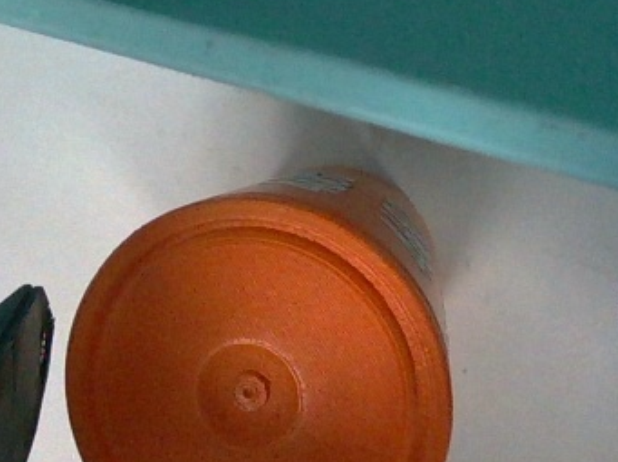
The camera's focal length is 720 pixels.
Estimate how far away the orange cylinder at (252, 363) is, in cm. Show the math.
Physical size ≈ 4.6 cm
Edges: (67, 368), (446, 359)
Apparent size = √((446 − 67)² + (368 − 359)²) = 379 px
Depth = focal length × physical size ÷ apparent size = 720 × 4.6 ÷ 379 = 8.7 cm
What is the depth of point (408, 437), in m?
0.08
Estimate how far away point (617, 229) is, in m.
0.15
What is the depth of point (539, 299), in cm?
15.4
